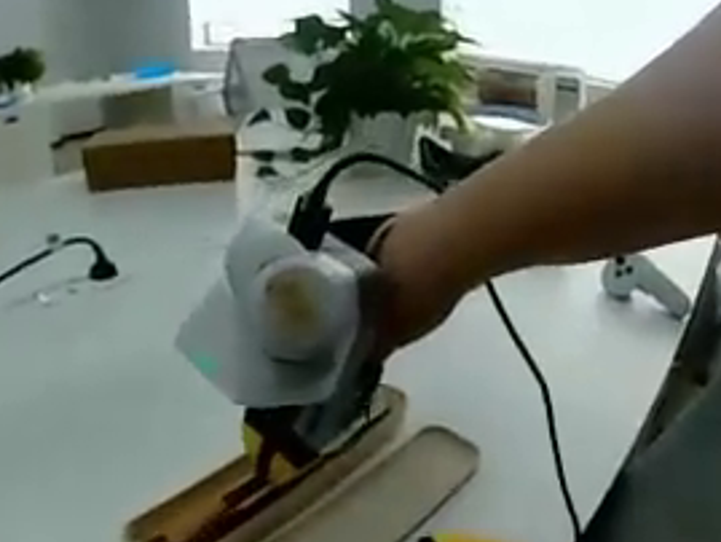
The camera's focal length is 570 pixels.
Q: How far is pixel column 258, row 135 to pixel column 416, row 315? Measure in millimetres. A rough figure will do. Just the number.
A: 902
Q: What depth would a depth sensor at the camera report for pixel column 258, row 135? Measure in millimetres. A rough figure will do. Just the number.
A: 1098
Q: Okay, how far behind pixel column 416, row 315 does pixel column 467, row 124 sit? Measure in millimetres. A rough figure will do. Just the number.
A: 915
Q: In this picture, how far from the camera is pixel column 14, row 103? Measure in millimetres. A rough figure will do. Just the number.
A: 2650
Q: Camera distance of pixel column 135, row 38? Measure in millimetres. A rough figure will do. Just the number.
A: 4893
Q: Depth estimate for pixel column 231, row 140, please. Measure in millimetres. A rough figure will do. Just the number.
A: 1058
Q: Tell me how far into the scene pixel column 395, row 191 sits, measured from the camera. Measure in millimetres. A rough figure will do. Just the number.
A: 1043
